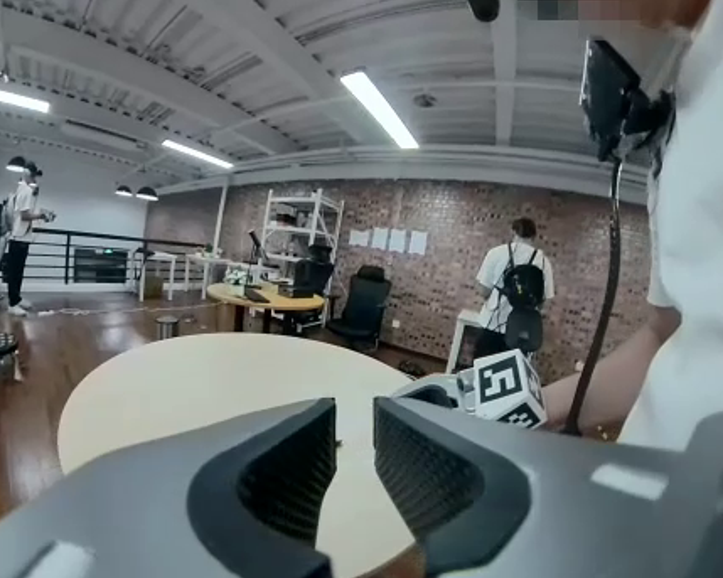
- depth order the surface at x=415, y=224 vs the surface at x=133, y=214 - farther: the surface at x=133, y=214
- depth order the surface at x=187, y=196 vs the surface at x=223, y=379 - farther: the surface at x=187, y=196
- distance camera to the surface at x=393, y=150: 2.34 meters
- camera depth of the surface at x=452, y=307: 2.40 meters
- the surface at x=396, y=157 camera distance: 2.45 meters
